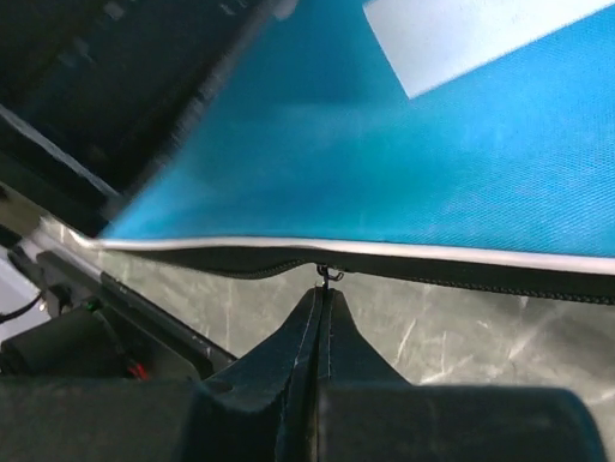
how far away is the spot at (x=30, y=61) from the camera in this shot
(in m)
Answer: 0.08 m
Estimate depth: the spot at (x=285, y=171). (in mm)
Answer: 147 mm
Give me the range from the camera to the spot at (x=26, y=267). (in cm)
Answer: 42 cm
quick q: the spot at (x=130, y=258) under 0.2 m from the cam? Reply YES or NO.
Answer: NO
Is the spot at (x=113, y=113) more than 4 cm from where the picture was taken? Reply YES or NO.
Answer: YES
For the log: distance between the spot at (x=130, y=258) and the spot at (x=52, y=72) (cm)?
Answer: 25 cm
